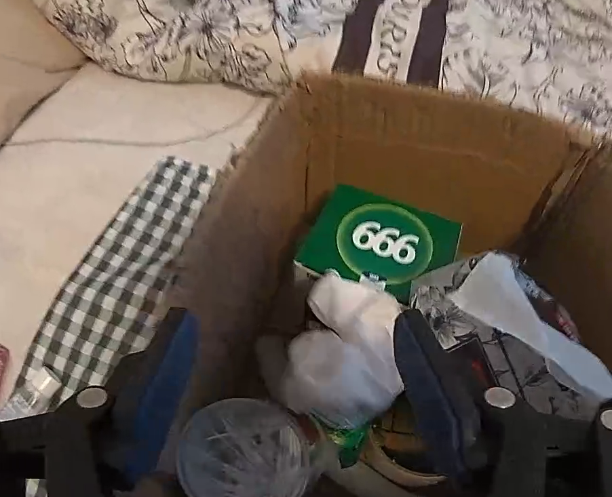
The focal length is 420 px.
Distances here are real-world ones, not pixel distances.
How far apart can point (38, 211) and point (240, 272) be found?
297 mm

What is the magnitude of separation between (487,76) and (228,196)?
0.363 metres

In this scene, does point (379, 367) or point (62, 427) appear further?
point (379, 367)

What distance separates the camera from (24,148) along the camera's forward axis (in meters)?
0.437

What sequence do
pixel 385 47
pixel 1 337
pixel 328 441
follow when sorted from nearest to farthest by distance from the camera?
pixel 328 441, pixel 1 337, pixel 385 47

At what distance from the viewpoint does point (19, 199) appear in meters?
0.383

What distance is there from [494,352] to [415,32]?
40.7 centimetres

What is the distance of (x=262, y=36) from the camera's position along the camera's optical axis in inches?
16.56

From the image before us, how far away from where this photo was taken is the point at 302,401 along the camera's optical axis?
0.625 ft

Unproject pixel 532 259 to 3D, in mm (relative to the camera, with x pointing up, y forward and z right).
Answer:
(-13, 318, 192)

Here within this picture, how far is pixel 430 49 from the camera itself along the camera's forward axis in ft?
1.392

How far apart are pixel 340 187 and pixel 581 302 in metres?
0.184

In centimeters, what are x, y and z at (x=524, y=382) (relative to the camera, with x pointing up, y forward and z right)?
(-5.8, 15.1, 9.1)

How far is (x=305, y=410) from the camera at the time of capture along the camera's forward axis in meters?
0.194

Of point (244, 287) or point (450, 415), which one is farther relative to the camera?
point (244, 287)

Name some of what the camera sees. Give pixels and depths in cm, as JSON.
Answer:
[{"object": "open cardboard box", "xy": [446, 146], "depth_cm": 26.1}]

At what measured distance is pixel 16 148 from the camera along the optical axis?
0.438 m

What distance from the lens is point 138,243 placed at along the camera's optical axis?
0.338 m
